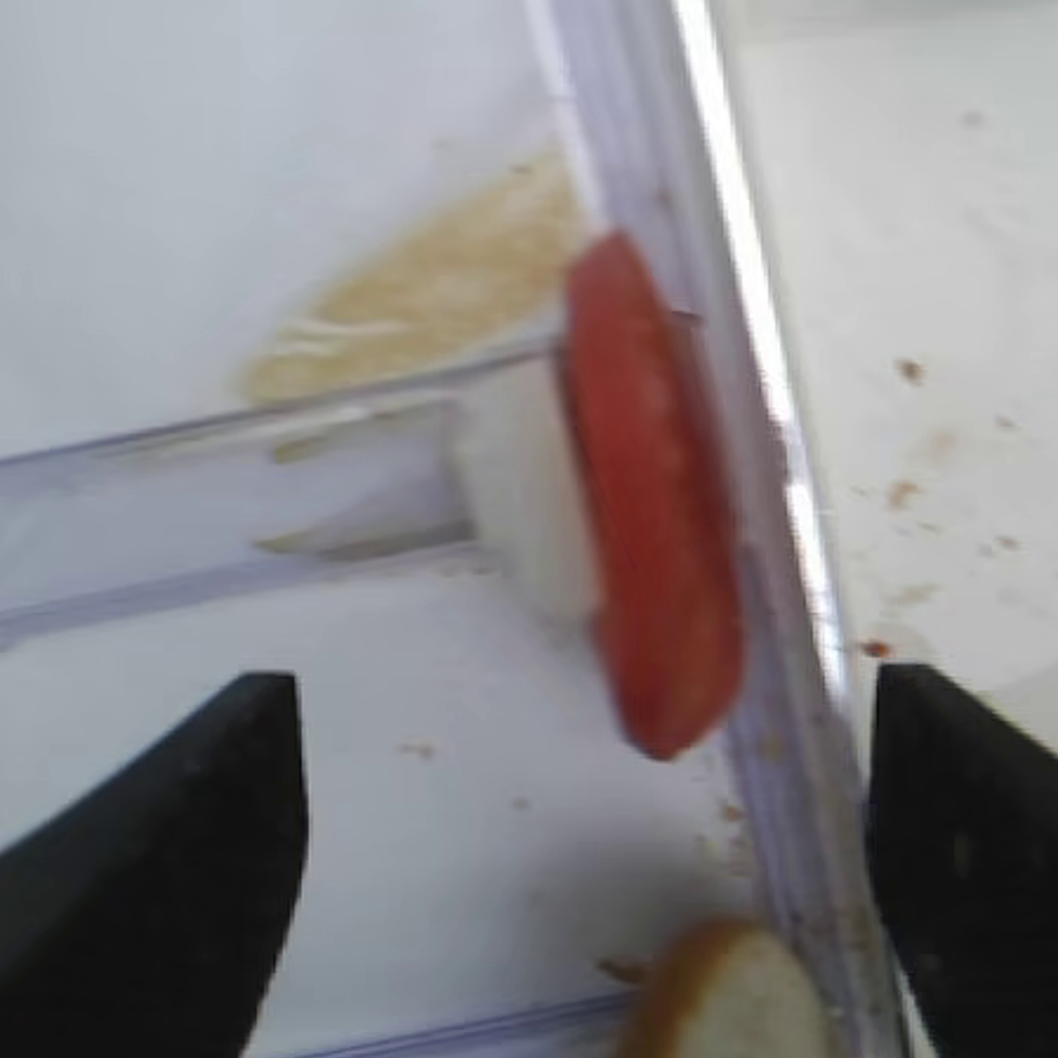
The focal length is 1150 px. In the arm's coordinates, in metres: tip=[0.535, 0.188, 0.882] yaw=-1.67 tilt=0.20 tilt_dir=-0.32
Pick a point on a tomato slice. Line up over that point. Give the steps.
Tomato slice: at (668, 616)
Where the gripper would land: (568, 606)
Error right in the picture ≈ 0.014 m
Error up in the picture ≈ -0.002 m
Picture right, in the arm's axes = (cos(yaw), sin(yaw)) = (cos(-1.67), sin(-1.67)) = (-0.099, -0.995)
Picture up, in the arm's axes = (-sin(yaw), cos(yaw)) = (0.995, -0.099)
Move = error right × picture right + error up × picture up = 0.014 × (-0.099, -0.995) + (-0.002) × (0.995, -0.099) = (-0.003, -0.014) m
Target = tip + move = (0.535, 0.188) + (-0.003, -0.014) = (0.532, 0.174) m
Length of the move = √((-0.003)² + (-0.014)²) = 0.014 m
Lined up before moving (within 0.02 m)? 0.014 < 0.02, so yes
